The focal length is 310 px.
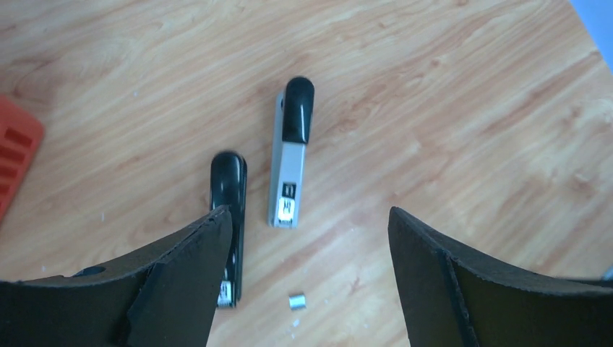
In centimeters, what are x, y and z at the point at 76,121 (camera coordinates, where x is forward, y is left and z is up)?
(30.0, 22.9, 5.4)

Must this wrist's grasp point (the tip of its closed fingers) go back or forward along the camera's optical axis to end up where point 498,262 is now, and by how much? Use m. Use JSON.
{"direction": "back", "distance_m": 0.064}

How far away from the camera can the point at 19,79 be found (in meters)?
0.293

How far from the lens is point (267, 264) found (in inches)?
12.87

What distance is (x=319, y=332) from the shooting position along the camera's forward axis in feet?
1.090

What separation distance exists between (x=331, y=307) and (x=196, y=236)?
0.272 m

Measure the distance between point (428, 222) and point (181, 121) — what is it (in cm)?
30.1

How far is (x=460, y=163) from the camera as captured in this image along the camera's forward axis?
392 mm

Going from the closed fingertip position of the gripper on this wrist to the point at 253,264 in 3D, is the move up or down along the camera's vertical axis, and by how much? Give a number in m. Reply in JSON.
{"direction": "down", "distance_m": 0.074}

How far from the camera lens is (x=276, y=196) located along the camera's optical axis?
0.298 meters

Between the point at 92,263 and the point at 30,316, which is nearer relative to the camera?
the point at 30,316

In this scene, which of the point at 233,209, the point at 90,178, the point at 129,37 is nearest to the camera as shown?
the point at 233,209

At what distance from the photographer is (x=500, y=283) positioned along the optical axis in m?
0.066

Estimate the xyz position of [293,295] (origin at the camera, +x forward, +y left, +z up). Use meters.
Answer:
(0.330, 0.020, -0.126)

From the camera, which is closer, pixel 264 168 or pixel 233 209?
pixel 233 209

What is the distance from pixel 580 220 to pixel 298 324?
1.340 ft

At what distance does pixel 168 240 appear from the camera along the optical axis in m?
0.099

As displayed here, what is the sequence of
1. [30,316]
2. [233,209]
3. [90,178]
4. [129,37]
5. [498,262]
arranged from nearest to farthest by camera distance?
[30,316], [498,262], [233,209], [90,178], [129,37]

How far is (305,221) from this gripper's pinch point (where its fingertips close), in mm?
194

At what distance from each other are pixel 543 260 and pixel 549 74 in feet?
0.853

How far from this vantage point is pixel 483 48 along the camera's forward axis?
41.8 centimetres

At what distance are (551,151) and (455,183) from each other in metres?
0.163

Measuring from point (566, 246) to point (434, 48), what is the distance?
1.051 ft

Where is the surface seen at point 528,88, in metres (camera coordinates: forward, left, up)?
(0.429, -0.300, 0.122)

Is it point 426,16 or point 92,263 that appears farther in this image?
point 426,16

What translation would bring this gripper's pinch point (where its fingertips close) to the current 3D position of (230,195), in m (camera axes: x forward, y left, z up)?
(0.121, 0.070, 0.001)

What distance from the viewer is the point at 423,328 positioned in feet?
0.337
